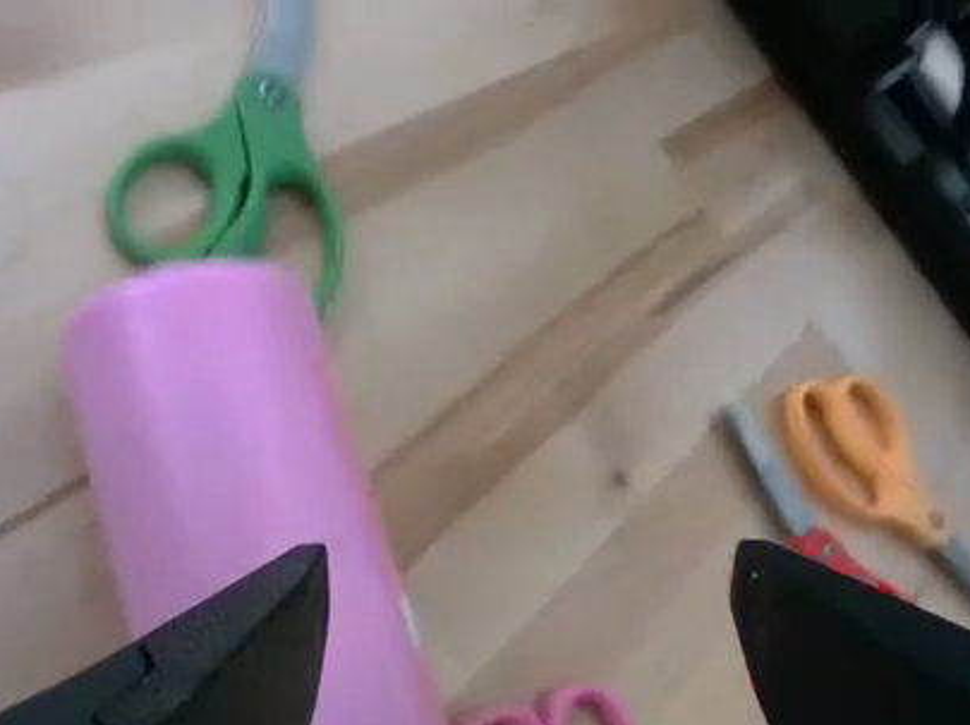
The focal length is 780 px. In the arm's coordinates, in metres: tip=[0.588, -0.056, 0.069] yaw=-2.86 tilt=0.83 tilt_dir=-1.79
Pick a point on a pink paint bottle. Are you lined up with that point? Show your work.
Pink paint bottle: pixel (226, 470)
Going straight down, the gripper lands at: (422, 608)
Error right in the image ≈ -0.037 m
Error up in the image ≈ 0.020 m
Image right, in the arm's axes = (cos(yaw), sin(yaw)) = (cos(-2.86), sin(-2.86)) = (-0.961, -0.278)
Image up, in the arm's axes = (-sin(yaw), cos(yaw)) = (0.278, -0.961)
Move = error right × image right + error up × image up = -0.037 × (-0.961, -0.278) + 0.020 × (0.278, -0.961) = (0.041, -0.009) m
Goal = tip + move = (0.588, -0.056) + (0.041, -0.009) = (0.629, -0.065) m
Length of the move = √(0.041² + (-0.009)²) = 0.042 m
Lined up (within 0.02 m)? 0.042 ≥ 0.02, so no
